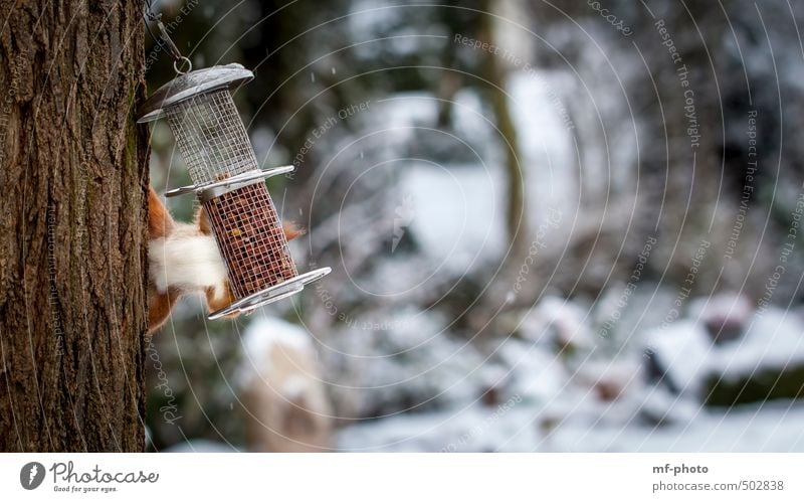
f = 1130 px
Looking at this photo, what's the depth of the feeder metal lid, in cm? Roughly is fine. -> 109 centimetres
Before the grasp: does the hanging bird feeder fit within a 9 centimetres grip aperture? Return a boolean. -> False
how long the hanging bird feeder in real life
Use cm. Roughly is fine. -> 26 centimetres
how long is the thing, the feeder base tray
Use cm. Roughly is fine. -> 13 centimetres
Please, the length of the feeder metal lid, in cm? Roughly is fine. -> 11 centimetres
